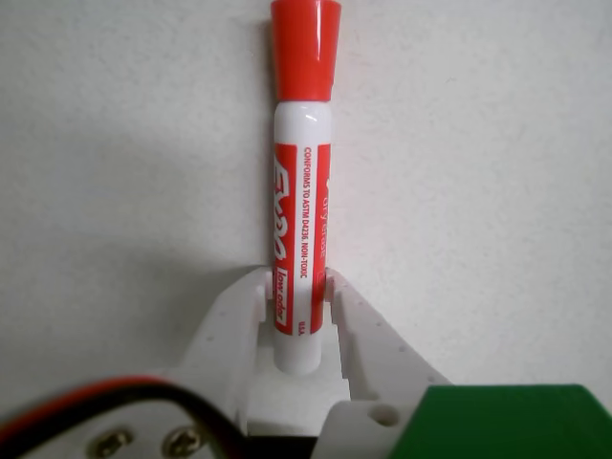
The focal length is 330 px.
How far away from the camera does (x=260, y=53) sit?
101 mm

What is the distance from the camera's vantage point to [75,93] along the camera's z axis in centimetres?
10.3

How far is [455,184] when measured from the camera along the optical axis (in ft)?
0.38

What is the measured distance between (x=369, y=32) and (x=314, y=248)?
6.8 centimetres

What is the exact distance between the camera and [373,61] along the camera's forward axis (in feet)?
0.34

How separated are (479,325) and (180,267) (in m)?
0.12

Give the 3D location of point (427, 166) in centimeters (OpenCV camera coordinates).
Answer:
(4.2, -2.3, 11.4)

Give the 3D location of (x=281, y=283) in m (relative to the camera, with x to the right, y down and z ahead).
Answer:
(-0.008, 0.017, 0.117)

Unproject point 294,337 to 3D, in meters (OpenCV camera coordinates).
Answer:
(-0.004, 0.038, 0.122)

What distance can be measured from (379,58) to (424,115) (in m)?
0.02

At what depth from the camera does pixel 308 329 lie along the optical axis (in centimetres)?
12.2

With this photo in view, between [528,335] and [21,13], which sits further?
[528,335]

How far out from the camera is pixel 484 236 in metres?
0.12

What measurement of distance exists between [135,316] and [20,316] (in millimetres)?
46

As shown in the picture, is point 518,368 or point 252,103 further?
point 518,368

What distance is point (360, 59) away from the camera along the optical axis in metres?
0.10

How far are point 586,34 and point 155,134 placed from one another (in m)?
0.14

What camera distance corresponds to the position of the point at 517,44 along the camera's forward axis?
10.1 cm

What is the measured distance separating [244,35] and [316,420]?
0.16 meters

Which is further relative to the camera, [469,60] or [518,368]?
[518,368]

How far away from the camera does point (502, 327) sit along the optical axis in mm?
137
